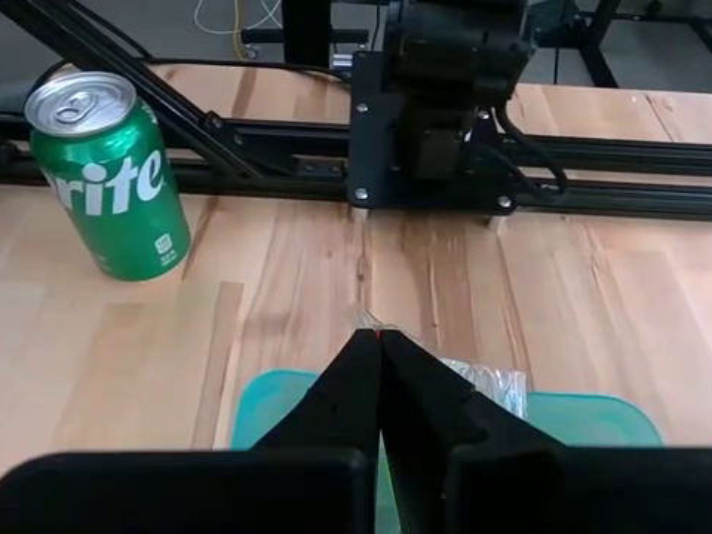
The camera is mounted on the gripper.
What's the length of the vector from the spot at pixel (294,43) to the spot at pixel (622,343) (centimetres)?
64.0 centimetres

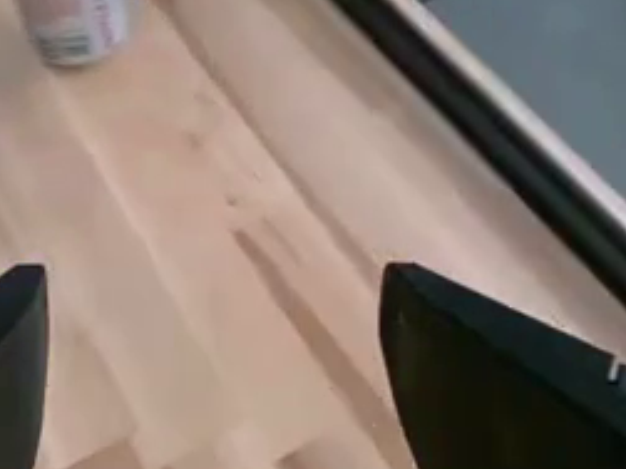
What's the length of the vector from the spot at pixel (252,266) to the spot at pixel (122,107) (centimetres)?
13.1 centimetres

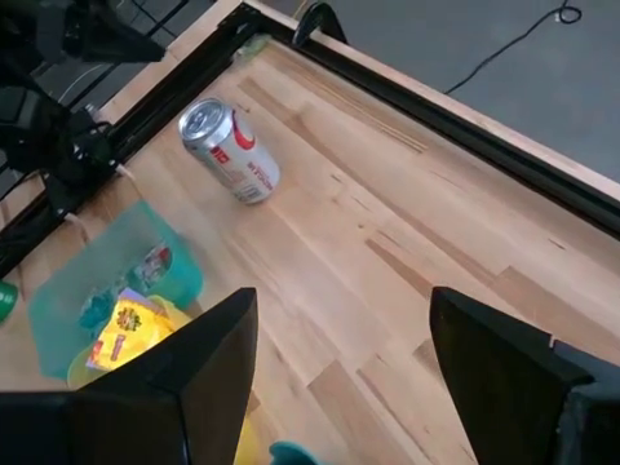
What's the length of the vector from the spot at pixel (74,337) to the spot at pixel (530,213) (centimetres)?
51.9 centimetres

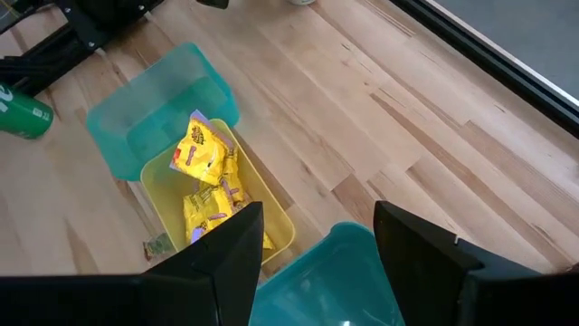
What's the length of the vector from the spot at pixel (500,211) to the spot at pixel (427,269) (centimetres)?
35.7 centimetres

